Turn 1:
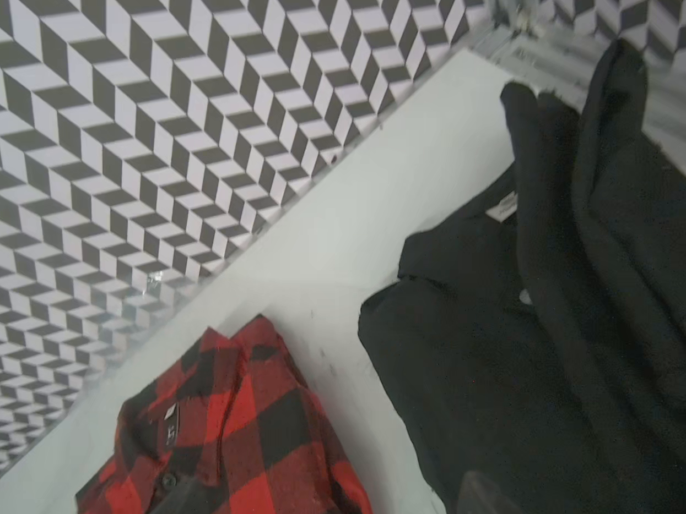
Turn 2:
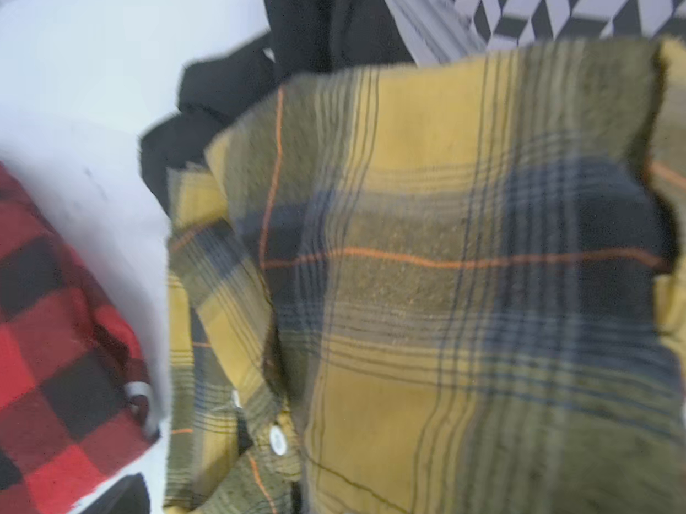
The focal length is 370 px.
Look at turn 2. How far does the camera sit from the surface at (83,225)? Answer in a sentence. In camera coordinates, the surface at (83,225) has a depth of 0.230 meters.
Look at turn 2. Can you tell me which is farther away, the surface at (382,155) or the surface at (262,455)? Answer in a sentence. Of the surface at (382,155) and the surface at (262,455), the one with the larger depth is the surface at (262,455).
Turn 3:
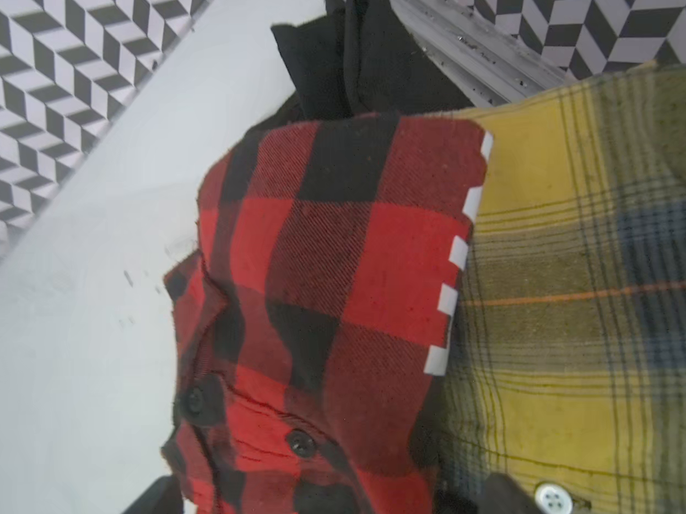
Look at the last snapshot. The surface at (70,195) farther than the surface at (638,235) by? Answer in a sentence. Relative to the surface at (638,235), the surface at (70,195) is further back by 0.230 meters.
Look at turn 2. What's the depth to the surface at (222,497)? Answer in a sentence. Along the camera's viewing axis, the surface at (222,497) is 0.162 meters out.
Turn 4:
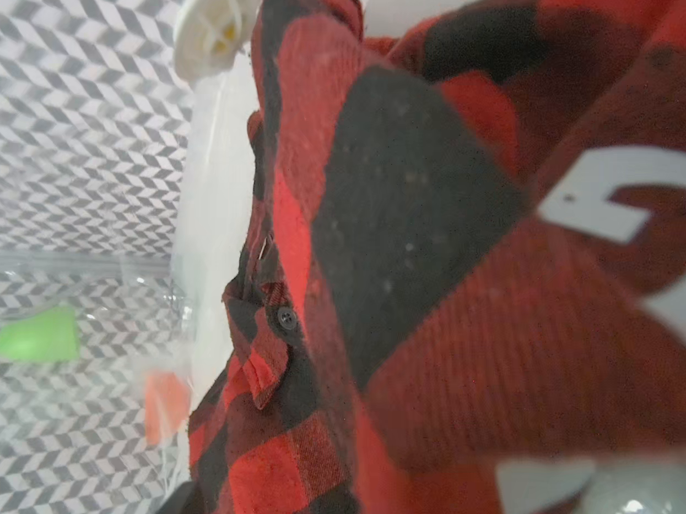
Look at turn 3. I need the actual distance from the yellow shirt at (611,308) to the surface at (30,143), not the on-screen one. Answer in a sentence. The yellow shirt at (611,308) and the surface at (30,143) are 0.495 meters apart.
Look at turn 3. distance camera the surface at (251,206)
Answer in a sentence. Relative to the camera, the surface at (251,206) sits at a depth of 0.144 meters.
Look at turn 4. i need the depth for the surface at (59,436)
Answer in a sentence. The camera is separated from the surface at (59,436) by 0.573 meters.
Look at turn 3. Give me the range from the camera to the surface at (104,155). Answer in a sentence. Seen from the camera, the surface at (104,155) lies at a depth of 0.366 meters.
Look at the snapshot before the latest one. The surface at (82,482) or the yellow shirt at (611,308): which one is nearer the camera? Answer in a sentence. Comparing how far the surface at (82,482) and the yellow shirt at (611,308) are from the camera, the nearer is the yellow shirt at (611,308).
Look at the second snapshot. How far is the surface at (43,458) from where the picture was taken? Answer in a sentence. The image puts the surface at (43,458) at a depth of 0.168 meters.
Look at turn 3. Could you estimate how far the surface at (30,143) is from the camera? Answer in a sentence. The surface at (30,143) lies at roughly 0.354 meters from the camera.
